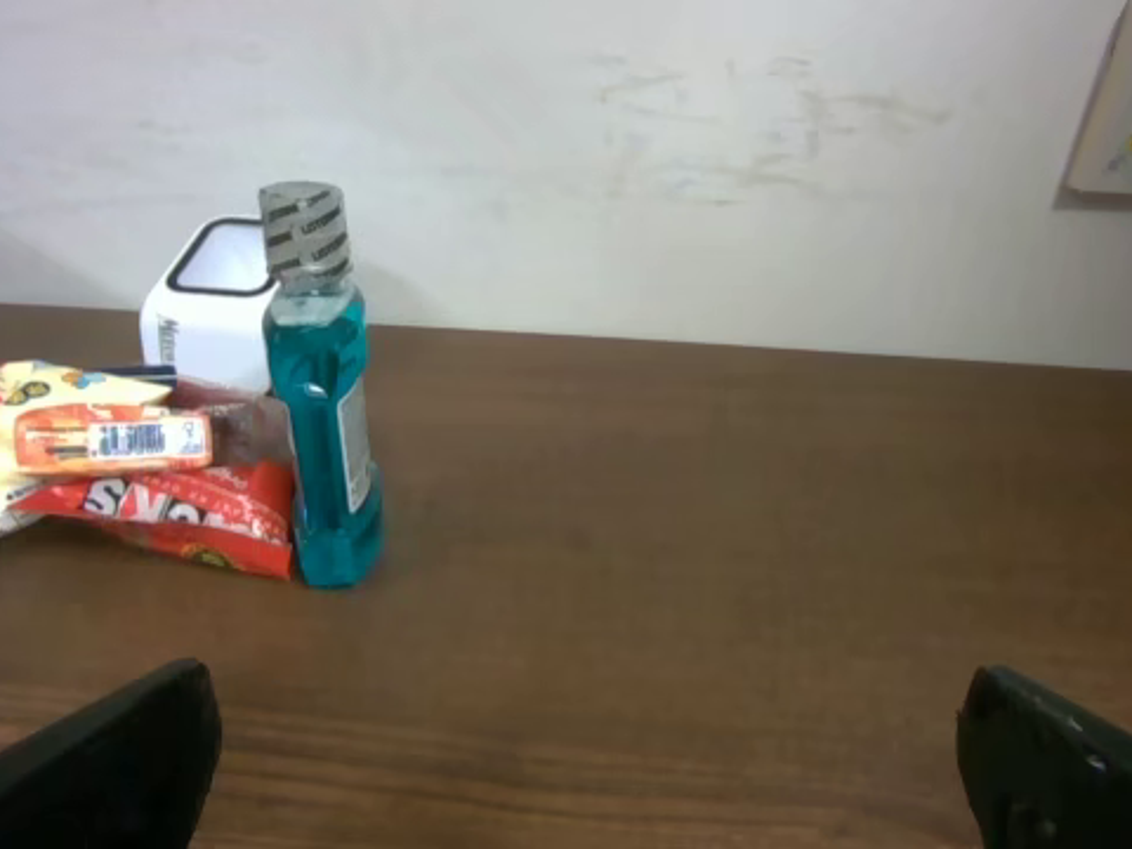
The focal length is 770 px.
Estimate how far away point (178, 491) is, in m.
0.349
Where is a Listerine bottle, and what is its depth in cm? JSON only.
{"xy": [317, 310], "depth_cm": 30.1}
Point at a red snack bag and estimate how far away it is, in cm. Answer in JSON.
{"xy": [206, 515], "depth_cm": 34.7}
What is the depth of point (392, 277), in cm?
62.1
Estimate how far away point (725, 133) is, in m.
0.557
